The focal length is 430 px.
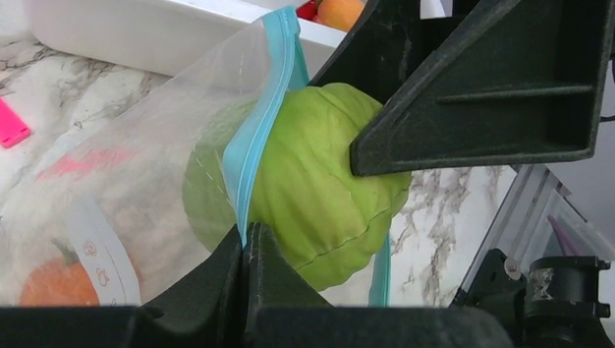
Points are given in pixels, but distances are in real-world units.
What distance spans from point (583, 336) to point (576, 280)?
51 mm

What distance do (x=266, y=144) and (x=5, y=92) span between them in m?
0.331

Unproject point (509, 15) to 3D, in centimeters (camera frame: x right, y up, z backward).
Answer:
(6.5, 5.2, -14.5)

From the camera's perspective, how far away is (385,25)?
0.226 metres

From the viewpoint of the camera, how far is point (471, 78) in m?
0.149

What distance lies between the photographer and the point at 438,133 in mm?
152

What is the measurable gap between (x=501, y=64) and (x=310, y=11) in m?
0.437

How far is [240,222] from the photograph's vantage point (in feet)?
0.441

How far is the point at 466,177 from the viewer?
2.034 ft

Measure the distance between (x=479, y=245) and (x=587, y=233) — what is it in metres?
0.249

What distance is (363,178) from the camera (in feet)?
0.510

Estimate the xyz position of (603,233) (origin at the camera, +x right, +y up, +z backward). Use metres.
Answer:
(0.476, -0.096, -0.726)

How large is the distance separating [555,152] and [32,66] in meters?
0.419

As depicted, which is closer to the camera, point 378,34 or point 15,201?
point 378,34

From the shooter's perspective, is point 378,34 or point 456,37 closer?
point 456,37

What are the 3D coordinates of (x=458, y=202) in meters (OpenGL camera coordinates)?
(0.201, -0.038, -0.592)

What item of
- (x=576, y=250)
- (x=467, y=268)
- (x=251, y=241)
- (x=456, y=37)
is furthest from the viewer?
(x=576, y=250)

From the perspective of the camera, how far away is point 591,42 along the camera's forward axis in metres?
0.142

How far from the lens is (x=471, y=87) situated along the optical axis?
0.150 m

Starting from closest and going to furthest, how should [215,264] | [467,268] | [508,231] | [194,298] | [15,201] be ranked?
1. [194,298]
2. [215,264]
3. [15,201]
4. [467,268]
5. [508,231]

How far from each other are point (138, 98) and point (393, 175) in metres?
0.334

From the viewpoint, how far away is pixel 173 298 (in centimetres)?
8.0
